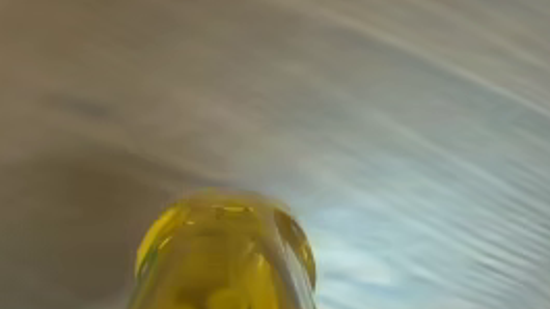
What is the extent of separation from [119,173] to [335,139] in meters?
0.095

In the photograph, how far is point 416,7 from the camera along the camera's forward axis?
30.9 cm

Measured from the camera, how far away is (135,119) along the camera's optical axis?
29.0cm

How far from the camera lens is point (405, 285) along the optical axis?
0.300 metres

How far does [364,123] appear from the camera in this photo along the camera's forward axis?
0.302m

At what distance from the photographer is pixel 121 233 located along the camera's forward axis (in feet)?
0.939

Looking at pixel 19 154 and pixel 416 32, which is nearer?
pixel 19 154

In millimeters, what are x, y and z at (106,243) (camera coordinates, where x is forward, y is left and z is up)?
(285, 73, -39)

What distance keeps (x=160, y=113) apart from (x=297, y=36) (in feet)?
0.224

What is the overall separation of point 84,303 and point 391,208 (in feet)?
0.459

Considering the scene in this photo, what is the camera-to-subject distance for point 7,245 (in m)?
0.280

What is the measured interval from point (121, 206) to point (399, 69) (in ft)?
0.443

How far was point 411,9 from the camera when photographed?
30.8 cm

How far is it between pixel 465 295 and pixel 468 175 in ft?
0.173

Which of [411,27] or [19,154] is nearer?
[19,154]

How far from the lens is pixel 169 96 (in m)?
0.292

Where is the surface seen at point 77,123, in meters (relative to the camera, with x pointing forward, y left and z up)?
(0.287, 0.086, 0.014)

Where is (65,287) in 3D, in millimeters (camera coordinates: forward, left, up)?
(282, 91, -58)

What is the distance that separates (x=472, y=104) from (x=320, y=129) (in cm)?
6.7

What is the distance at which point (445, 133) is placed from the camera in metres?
0.306
